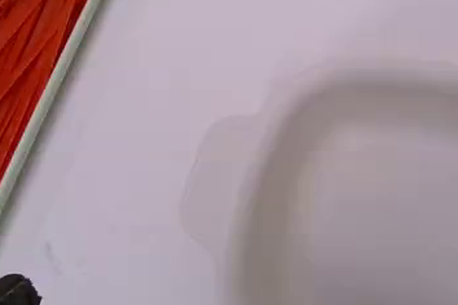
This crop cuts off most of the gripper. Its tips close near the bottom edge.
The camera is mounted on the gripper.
Ignoring sideways offset, the shallow white dish @ (443, 215) is ahead of the fingertips along the gripper's pointing direction by 125 mm.
Relative to the end effector, the shallow white dish @ (443, 215) falls on the right.
